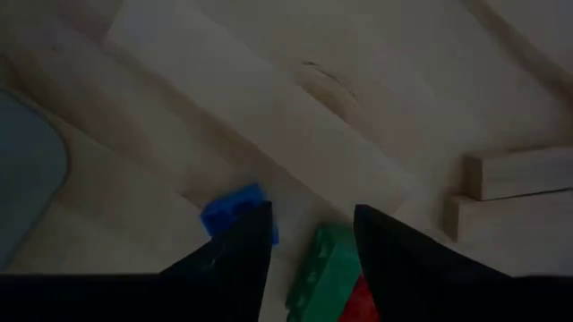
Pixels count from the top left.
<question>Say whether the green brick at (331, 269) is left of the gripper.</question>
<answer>no</answer>
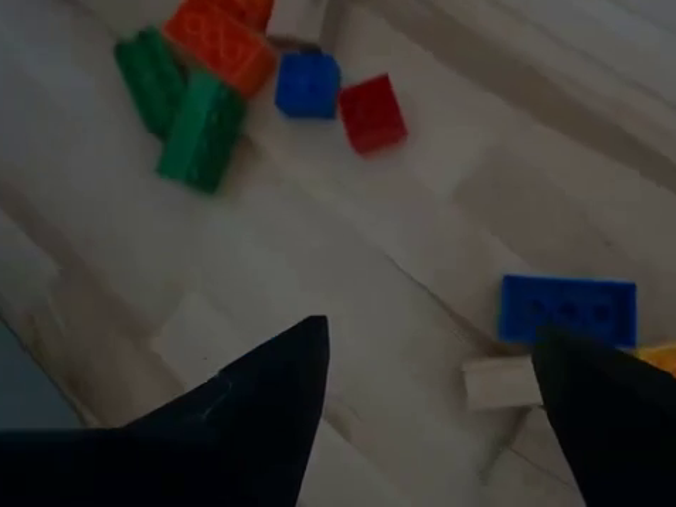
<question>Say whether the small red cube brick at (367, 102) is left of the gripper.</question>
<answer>yes</answer>
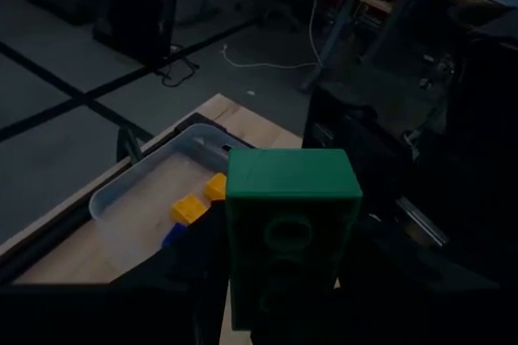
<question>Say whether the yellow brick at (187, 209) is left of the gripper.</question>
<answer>yes</answer>
